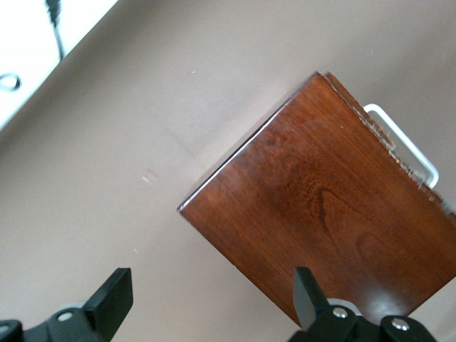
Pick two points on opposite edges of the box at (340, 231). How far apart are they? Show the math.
Actual size: about 34.1 cm
Edges: (249, 137), (415, 308)
Apparent size = sqrt((415 - 249)^2 + (308 - 137)^2) = 238 px
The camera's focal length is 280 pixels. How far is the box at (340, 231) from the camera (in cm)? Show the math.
Depth = focal length * actual size / apparent size = 280 * 34.1 / 238 = 40.1 cm
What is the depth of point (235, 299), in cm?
61.6
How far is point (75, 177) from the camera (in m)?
0.577
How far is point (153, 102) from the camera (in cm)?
55.4
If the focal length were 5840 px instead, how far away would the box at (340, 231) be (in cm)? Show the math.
Depth = focal length * actual size / apparent size = 5840 * 34.1 / 238 = 836.7 cm
